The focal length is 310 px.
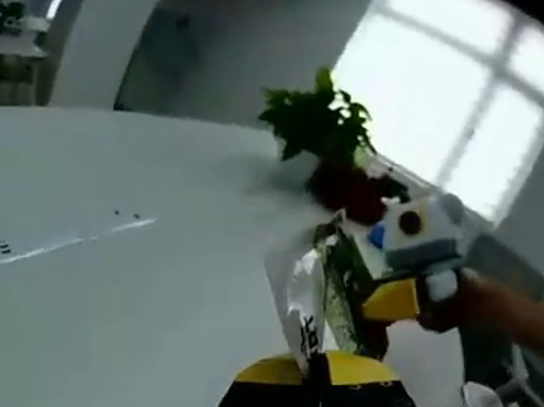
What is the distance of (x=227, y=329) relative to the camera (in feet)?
1.10

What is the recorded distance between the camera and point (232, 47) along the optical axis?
7.946 ft

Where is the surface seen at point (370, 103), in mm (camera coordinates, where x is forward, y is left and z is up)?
(2135, -715, 752)

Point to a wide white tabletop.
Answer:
(29, 298)

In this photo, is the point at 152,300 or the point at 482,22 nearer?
the point at 152,300

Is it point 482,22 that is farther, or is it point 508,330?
point 482,22

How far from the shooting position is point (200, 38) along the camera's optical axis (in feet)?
8.26

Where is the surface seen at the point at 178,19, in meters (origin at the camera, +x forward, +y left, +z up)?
(2.559, 0.968, 1.812)

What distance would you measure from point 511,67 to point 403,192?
1503 mm

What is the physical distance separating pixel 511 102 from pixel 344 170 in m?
1.74

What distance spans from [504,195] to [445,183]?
1.534 ft

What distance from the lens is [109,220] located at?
41.9 cm

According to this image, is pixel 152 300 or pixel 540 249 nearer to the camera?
pixel 152 300

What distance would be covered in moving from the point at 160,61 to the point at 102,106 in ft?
2.40

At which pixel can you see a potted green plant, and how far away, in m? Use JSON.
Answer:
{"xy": [320, 131], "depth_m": 0.875}

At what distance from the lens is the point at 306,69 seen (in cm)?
222.9

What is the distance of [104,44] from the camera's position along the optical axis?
6.558ft

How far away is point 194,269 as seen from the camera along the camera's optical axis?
41.2 cm

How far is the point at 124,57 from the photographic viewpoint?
2268 mm
